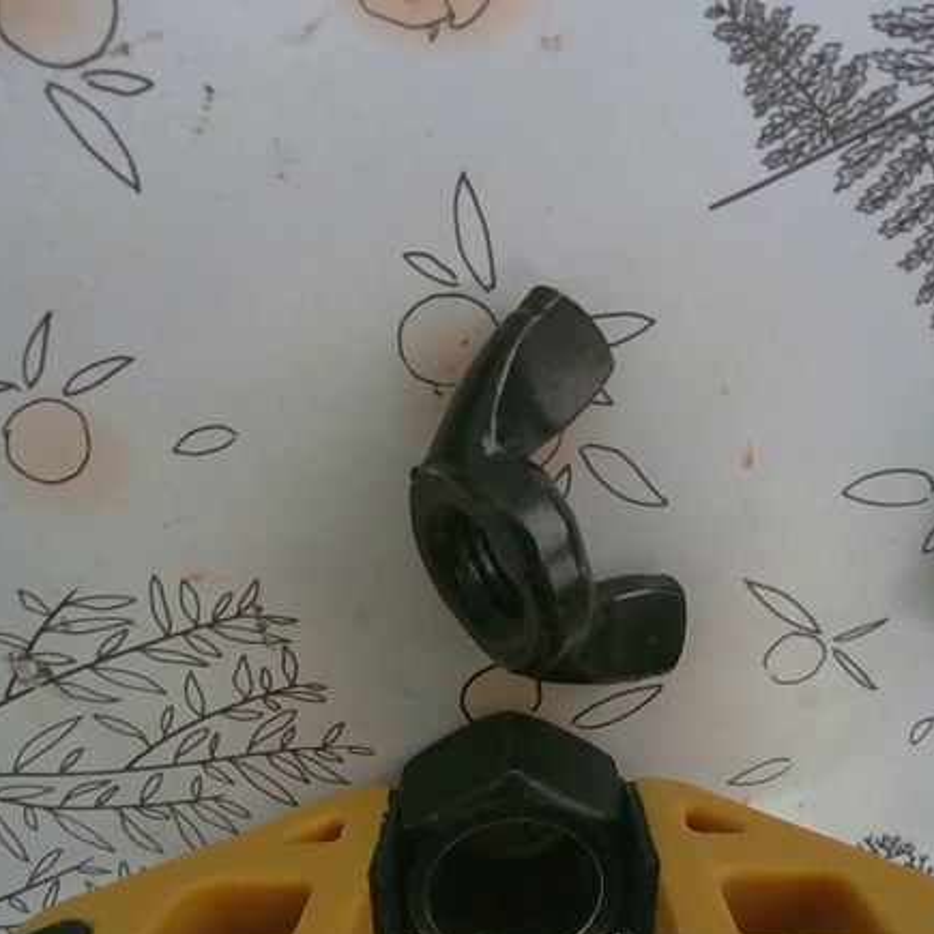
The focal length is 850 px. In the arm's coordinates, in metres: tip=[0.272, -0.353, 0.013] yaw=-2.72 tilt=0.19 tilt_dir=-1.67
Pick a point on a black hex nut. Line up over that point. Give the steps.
Black hex nut: pixel (509, 806)
Spot straight below the gripper: (514, 830)
Offset right in the image ≈ -0.001 m
Offset up in the image ≈ 0.009 m
Image right, in the arm's axes = (cos(yaw), sin(yaw)) = (cos(-2.72), sin(-2.72)) = (-0.912, -0.409)
Image up, in the arm's axes = (-sin(yaw), cos(yaw)) = (0.409, -0.912)
Move = offset right * image right + offset up * image up = -0.001 * (-0.912, -0.409) + 0.009 * (0.409, -0.912) = (0.005, -0.008) m
Goal = tip + move = (0.272, -0.353) + (0.005, -0.008) = (0.277, -0.361) m
Distance to move = sqrt(0.005^2 + (-0.008)^2) = 0.009 m
Already lined up (within 0.02 m)? 0.009 < 0.02, so yes
